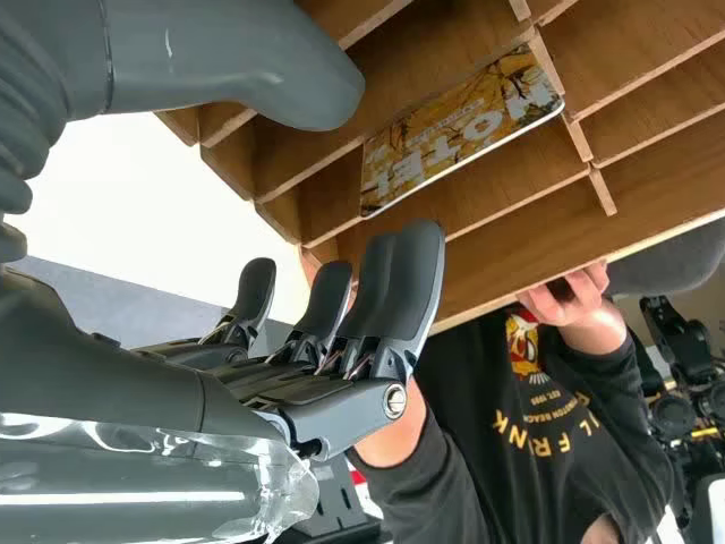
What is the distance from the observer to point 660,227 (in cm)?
14.4

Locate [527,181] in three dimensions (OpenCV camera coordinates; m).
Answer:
(0.047, -0.026, 0.144)

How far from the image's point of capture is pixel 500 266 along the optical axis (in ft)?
0.554

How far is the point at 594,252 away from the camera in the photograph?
15.3 centimetres

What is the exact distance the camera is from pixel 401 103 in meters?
0.120

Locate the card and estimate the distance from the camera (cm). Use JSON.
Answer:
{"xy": [459, 129], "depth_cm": 10.2}

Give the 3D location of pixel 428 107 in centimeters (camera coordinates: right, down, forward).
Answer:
(1.5, -3.8, 11.7)

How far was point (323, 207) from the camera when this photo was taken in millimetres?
150

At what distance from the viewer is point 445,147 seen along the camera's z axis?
10.1 centimetres

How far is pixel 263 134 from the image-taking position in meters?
0.145

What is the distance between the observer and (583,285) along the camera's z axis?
411 mm
